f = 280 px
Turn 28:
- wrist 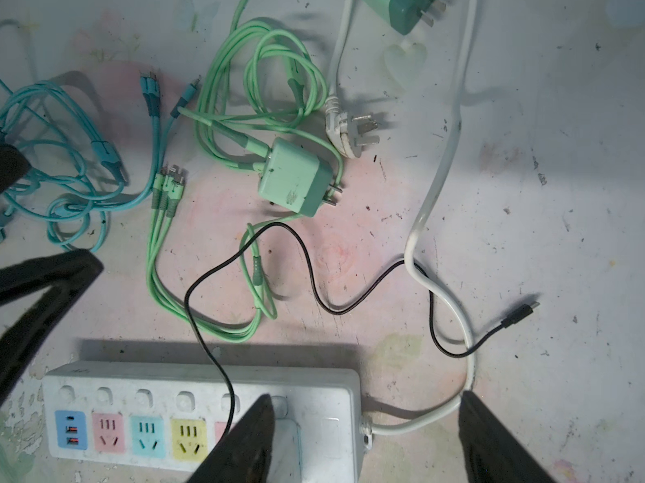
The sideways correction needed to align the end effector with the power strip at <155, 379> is 18 cm left.
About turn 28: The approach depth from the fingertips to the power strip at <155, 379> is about 11 cm.
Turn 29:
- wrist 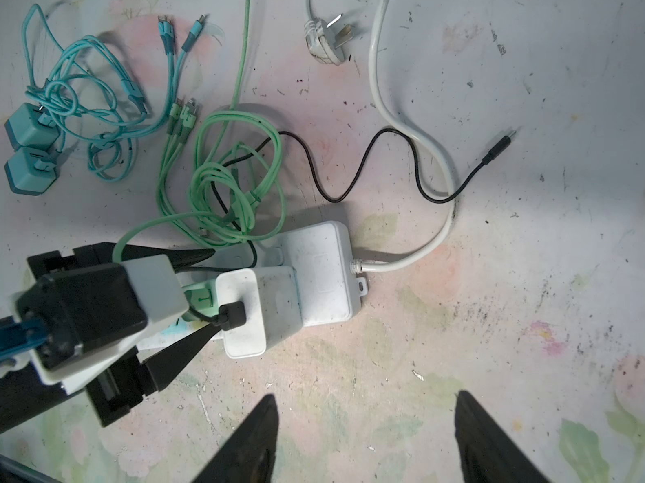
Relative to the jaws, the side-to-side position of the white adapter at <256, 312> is 7 cm left.
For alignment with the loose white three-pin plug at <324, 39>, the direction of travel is left.
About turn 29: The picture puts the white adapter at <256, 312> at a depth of 18 cm.
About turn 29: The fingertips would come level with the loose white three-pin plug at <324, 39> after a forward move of 22 cm.
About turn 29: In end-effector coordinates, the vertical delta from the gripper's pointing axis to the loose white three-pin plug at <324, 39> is 13 cm up.
